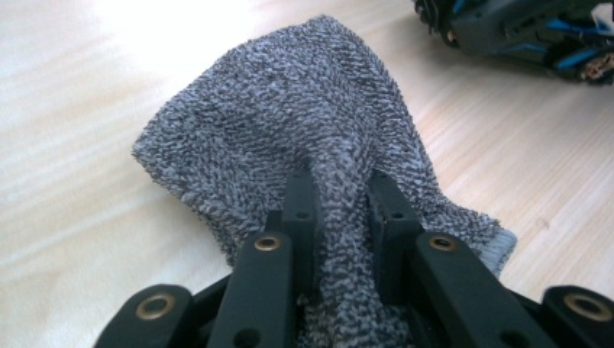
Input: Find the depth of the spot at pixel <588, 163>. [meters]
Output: 0.163 meters
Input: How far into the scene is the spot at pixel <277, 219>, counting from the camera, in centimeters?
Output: 8.9 centimeters
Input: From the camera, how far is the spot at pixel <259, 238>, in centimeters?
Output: 7.1 centimeters
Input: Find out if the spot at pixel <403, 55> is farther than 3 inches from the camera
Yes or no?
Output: yes
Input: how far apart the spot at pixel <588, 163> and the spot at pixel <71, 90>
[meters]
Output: 0.267 meters
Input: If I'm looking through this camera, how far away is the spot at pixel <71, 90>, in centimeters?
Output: 15.5 centimeters
